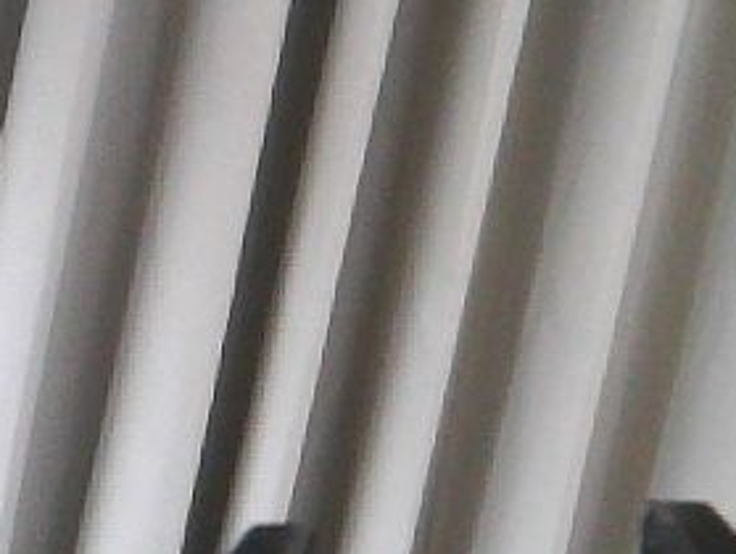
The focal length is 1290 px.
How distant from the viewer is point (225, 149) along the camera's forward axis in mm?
765

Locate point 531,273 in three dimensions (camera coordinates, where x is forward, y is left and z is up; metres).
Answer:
(0.783, -0.100, 0.002)

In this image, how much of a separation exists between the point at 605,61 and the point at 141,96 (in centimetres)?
27.7

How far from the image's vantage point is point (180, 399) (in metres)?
0.771

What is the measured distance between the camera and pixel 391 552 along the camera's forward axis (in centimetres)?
78.4

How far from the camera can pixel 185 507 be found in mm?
776

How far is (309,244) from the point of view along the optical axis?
766 millimetres

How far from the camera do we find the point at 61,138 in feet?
2.461

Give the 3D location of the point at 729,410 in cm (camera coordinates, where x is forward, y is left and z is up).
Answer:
(78.6, -22.4, -8.3)

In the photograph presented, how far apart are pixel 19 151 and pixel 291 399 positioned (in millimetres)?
208

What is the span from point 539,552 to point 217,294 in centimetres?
24.9

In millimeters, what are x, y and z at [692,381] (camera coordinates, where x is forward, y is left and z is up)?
(791, -202, -65)

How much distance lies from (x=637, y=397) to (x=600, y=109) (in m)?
0.182

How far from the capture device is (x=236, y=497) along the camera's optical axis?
2.583 ft

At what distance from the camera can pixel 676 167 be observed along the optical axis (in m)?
0.785

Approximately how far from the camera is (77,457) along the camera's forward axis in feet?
2.636

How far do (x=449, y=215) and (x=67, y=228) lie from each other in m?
0.218

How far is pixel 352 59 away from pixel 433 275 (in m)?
0.136
